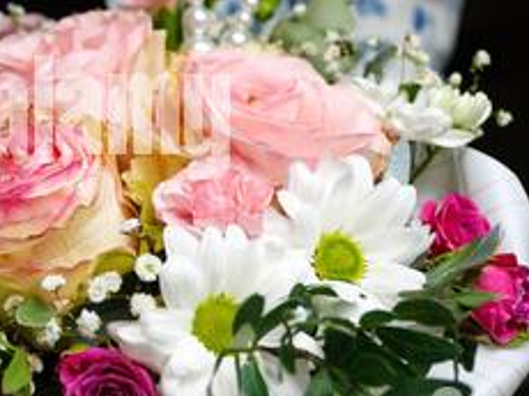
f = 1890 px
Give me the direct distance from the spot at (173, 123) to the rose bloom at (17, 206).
77 millimetres
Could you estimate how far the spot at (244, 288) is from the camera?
725 millimetres
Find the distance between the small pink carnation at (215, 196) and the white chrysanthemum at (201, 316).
48 millimetres
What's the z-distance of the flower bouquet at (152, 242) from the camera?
766 millimetres
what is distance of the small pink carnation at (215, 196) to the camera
741 millimetres
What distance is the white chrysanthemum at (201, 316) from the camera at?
728 millimetres
